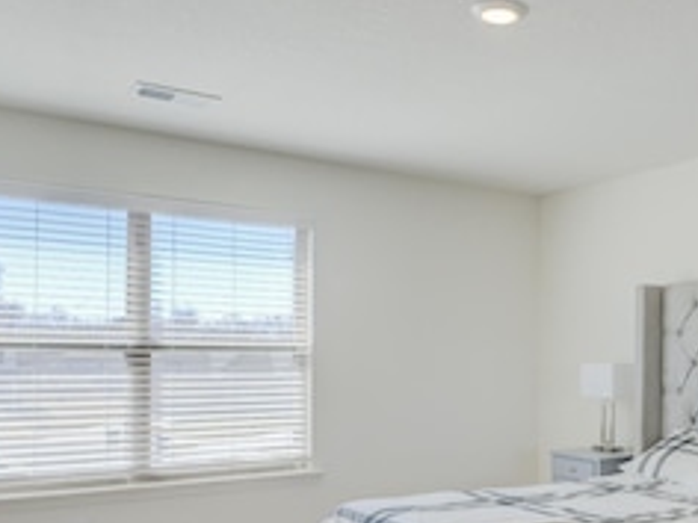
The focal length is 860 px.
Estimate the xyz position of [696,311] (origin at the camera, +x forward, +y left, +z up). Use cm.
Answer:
(453, -194, -27)

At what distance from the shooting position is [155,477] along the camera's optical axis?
16.4ft

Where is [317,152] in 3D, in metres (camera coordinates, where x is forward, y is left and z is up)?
(5.32, 0.13, 0.62)

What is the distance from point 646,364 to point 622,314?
1.99ft

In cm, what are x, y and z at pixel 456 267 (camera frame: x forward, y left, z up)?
(587, -75, -4)

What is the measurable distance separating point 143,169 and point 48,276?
2.40 feet

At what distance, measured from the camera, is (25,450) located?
15.7ft

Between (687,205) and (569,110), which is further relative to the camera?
(687,205)

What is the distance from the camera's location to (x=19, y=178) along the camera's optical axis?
487cm

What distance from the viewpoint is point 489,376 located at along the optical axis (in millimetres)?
5905

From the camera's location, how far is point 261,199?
536cm

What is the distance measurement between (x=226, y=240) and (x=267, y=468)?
135 cm

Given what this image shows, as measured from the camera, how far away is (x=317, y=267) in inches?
215

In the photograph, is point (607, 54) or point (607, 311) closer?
point (607, 54)

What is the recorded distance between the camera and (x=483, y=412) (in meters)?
5.85

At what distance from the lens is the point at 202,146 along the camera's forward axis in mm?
5251

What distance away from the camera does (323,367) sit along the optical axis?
5.44 meters

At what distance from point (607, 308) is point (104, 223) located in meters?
2.96

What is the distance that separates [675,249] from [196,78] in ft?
9.04

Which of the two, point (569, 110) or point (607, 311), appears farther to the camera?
point (607, 311)

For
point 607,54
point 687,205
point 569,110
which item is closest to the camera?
point 607,54

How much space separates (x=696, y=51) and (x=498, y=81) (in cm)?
88

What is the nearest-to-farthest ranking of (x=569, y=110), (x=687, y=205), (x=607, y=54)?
(x=607, y=54) → (x=569, y=110) → (x=687, y=205)
